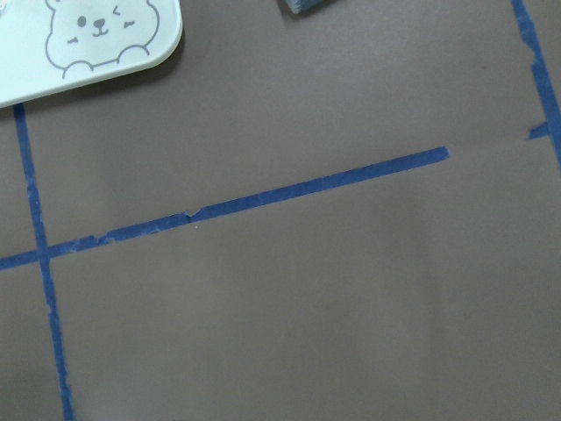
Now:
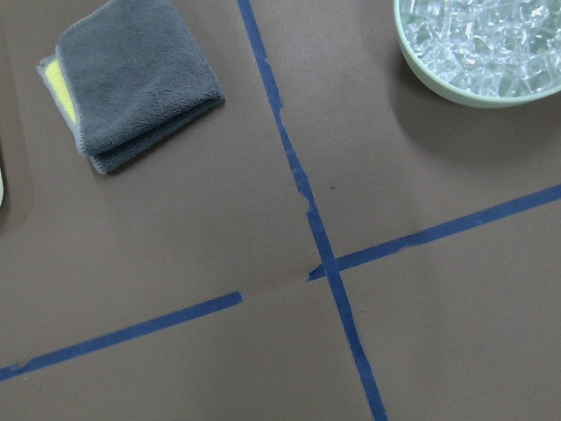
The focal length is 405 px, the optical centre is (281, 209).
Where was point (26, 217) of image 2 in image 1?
[202, 59]
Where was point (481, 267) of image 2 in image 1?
out of view
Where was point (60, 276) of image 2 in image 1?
[238, 123]
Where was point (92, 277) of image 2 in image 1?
[276, 125]
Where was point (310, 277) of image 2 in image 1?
[531, 136]
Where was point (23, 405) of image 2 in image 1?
[192, 254]
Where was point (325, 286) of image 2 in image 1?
[548, 145]
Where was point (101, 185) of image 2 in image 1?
[289, 26]
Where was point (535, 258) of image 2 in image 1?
out of view
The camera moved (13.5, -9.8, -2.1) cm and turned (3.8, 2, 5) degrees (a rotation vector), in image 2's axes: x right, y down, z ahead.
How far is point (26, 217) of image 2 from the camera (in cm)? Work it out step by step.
Match in image 1: (202, 59)
Lens distortion: small
With the camera's turn undone = (202, 59) rotated by (-3.8, -2, -5) degrees = (178, 96)
Disparity in x = 178 - 26 = 152 px
Pixels from centre = 178 - 281 = -103 px
Depth = (focal length * move right - pixels from centre * move ahead) / disparity = (405 * 13.5 - (-103) * (-2.1)) / 152 = (5467.5 - 216.3) / 152 = 5251.2 / 152 = 34.5 cm
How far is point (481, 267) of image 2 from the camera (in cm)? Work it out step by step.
Match in image 1: out of view, so can't triangulate
Depth ≈ 29.2 cm
